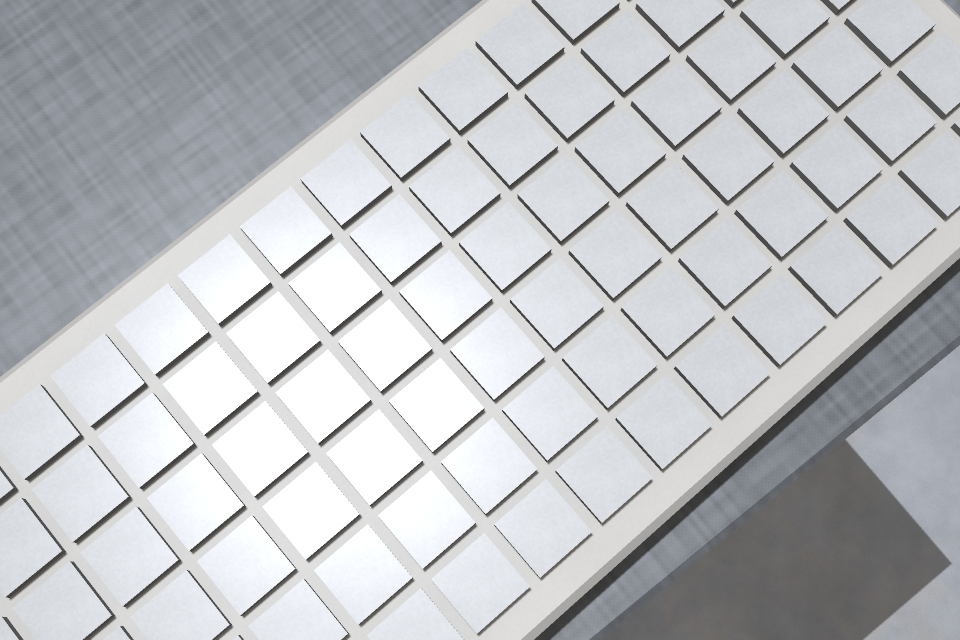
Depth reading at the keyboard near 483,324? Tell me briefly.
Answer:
0.300 metres, roughly.
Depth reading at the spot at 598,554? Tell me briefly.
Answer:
0.290 metres, roughly.
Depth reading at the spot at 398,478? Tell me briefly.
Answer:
0.291 metres, roughly.
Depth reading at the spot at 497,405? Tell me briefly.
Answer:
0.298 metres, roughly.
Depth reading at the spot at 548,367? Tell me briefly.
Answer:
0.300 metres, roughly.
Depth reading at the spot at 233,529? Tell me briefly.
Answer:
0.291 metres, roughly.
